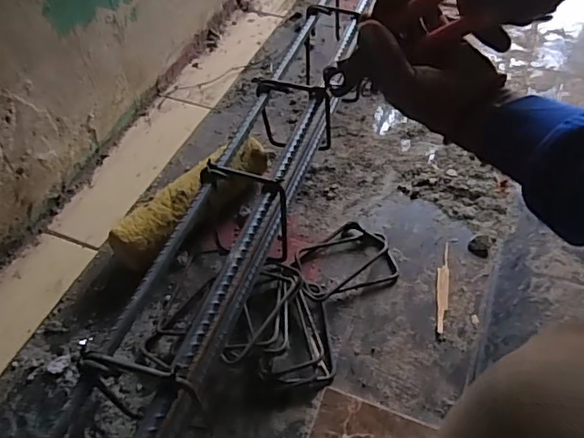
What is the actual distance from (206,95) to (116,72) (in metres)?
0.162

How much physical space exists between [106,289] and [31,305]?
0.282 feet

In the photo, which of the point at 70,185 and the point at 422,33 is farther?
the point at 70,185

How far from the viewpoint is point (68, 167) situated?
0.693m

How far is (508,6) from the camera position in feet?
1.330

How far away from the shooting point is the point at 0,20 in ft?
1.751

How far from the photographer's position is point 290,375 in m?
0.524

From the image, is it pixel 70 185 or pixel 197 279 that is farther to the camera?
pixel 70 185

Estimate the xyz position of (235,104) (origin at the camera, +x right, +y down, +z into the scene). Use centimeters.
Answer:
(-9.3, -18.9, 83.6)

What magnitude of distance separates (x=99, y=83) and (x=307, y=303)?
1.396ft

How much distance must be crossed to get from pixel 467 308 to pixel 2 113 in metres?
0.573

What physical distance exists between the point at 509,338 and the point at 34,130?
24.04 inches

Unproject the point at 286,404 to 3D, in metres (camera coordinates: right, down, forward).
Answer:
(-0.006, 0.190, 0.517)

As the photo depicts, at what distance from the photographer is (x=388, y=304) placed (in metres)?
0.589

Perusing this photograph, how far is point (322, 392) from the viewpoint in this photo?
20.63 inches

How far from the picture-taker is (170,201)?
0.608 m

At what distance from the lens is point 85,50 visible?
0.664m

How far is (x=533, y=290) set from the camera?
23.69 inches

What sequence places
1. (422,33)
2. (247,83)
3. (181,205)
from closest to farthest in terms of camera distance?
(422,33)
(181,205)
(247,83)

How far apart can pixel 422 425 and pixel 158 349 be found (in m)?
0.286

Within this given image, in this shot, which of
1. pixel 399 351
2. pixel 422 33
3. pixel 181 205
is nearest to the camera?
pixel 422 33

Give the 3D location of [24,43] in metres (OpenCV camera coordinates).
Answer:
(-0.302, -0.198, 0.571)
